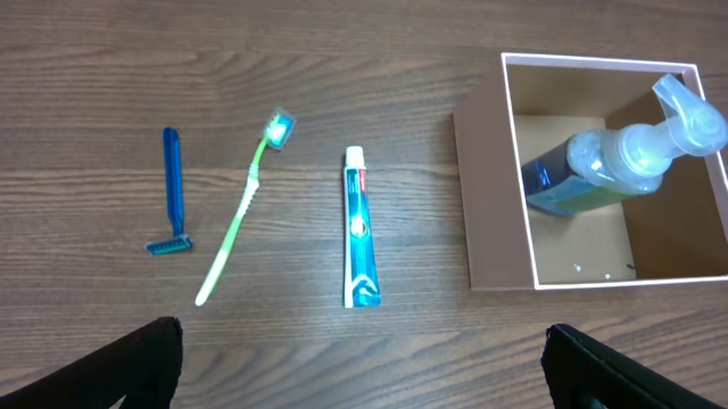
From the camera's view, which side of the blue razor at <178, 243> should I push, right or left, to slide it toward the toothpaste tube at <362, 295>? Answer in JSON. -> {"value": "left"}
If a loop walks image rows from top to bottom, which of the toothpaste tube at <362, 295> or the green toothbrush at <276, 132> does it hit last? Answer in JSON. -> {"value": "the toothpaste tube"}
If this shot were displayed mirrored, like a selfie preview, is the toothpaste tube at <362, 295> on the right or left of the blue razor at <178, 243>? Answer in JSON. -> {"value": "left"}
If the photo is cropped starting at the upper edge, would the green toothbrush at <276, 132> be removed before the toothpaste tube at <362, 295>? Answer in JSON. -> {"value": "yes"}
